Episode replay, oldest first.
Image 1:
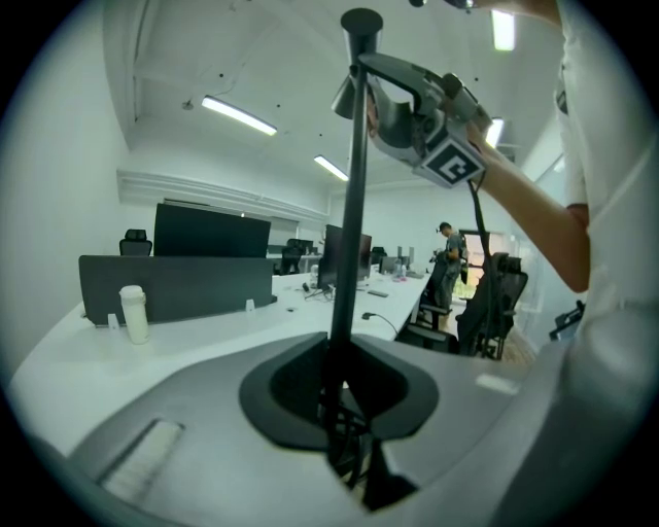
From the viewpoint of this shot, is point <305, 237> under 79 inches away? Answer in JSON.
{"estimate": false}
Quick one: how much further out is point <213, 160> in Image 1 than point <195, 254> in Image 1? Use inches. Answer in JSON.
{"estimate_in": 75.8}
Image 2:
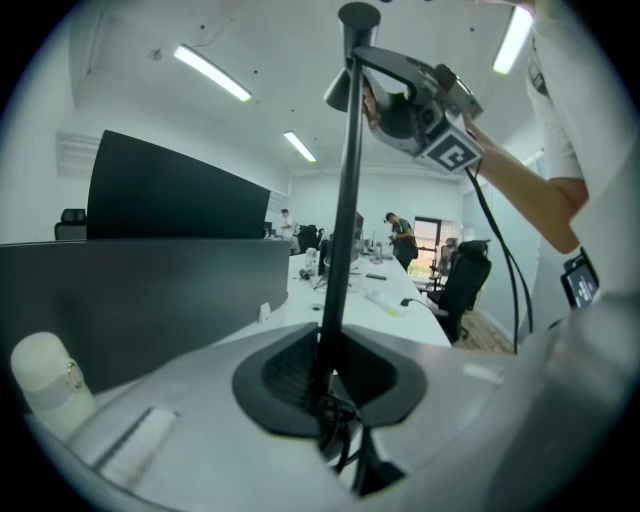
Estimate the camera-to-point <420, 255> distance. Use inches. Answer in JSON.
{"estimate_in": 149.5}
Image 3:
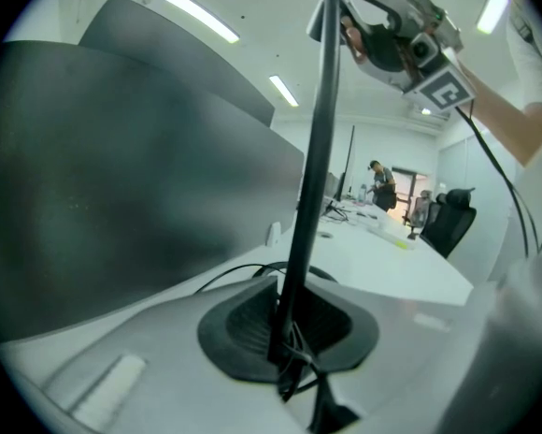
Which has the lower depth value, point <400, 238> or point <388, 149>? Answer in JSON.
{"estimate": "point <400, 238>"}
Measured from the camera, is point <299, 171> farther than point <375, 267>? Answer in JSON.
{"estimate": true}
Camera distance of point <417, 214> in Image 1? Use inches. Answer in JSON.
{"estimate_in": 146.5}
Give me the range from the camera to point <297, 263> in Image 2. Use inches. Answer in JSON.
{"estimate_in": 53.7}
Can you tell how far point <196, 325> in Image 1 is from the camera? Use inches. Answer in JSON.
{"estimate_in": 18.7}
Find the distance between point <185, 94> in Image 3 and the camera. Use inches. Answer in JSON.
{"estimate_in": 4.3}
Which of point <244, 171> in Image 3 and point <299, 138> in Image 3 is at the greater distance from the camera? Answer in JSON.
{"estimate": "point <299, 138> in Image 3"}
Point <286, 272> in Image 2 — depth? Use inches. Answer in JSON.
{"estimate_in": 22.0}
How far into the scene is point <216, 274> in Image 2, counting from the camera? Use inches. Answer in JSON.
{"estimate_in": 11.8}
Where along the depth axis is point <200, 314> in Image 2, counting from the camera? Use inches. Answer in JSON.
{"estimate_in": 10.6}
